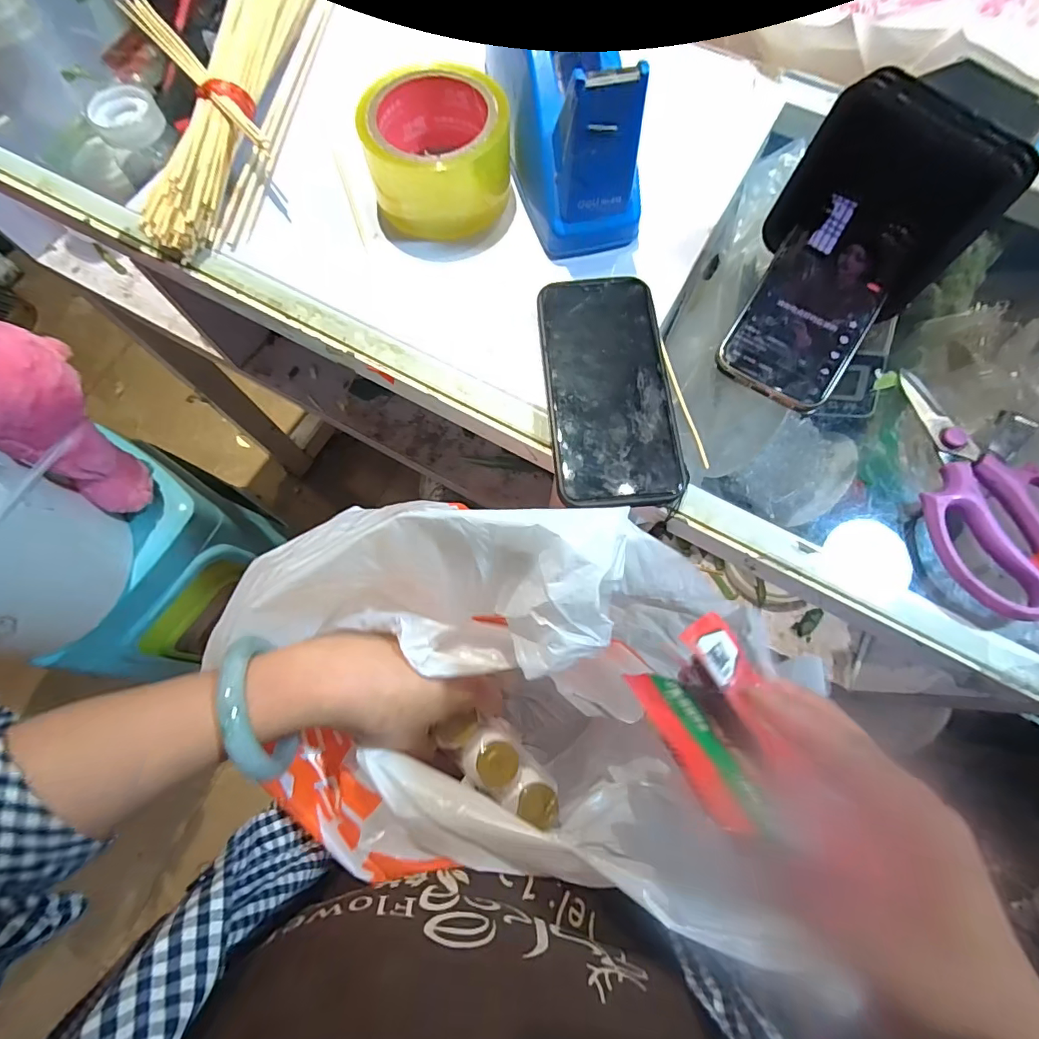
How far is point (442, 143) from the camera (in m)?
0.328
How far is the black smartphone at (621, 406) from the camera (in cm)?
31.4
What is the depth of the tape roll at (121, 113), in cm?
39.8
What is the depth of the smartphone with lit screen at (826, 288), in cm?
32.0
